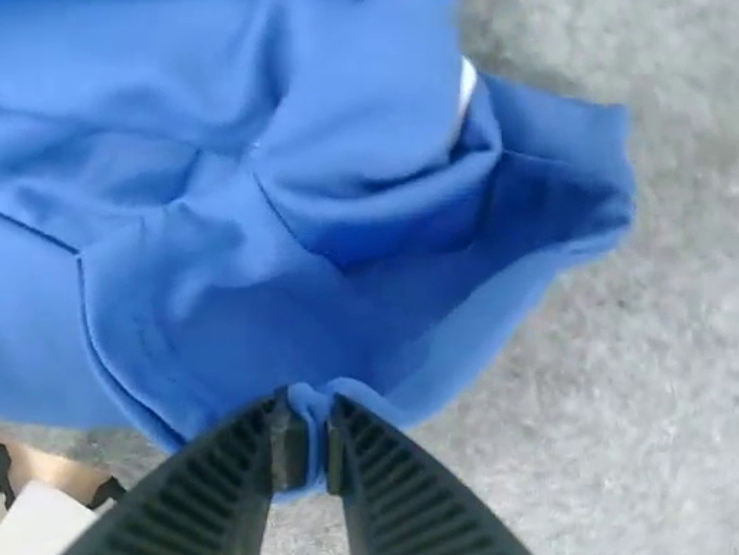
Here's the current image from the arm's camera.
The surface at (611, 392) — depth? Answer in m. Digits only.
0.264

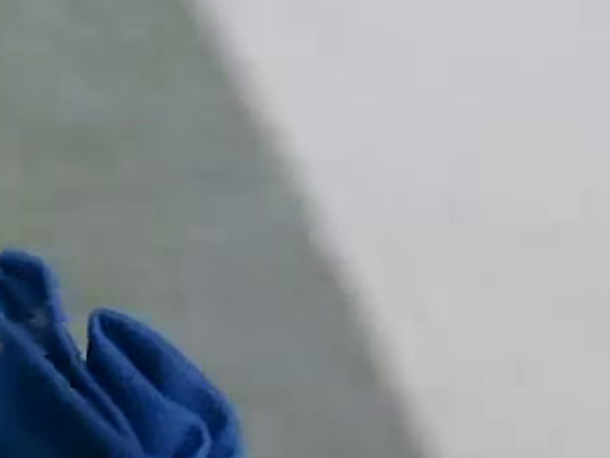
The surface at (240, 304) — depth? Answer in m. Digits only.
0.459

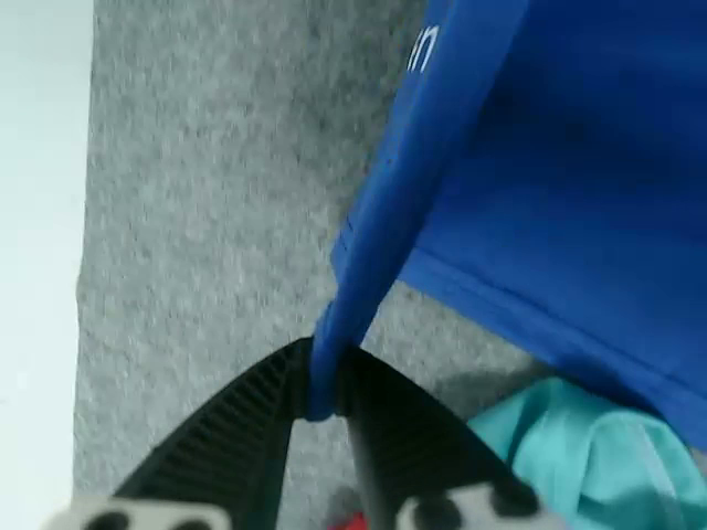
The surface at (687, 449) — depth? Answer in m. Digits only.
0.176

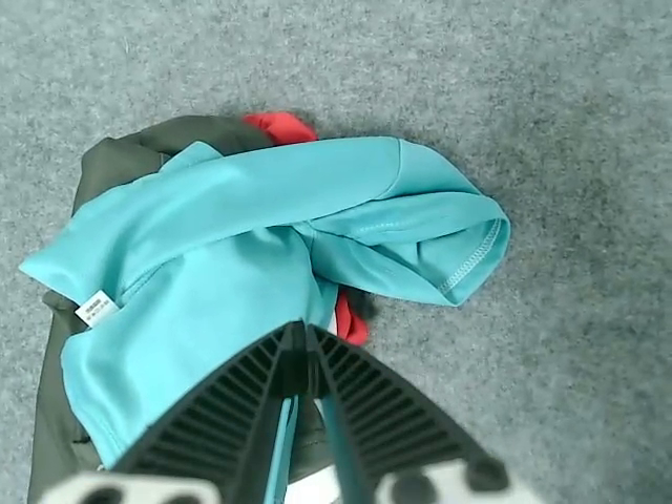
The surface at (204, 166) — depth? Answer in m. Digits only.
0.228

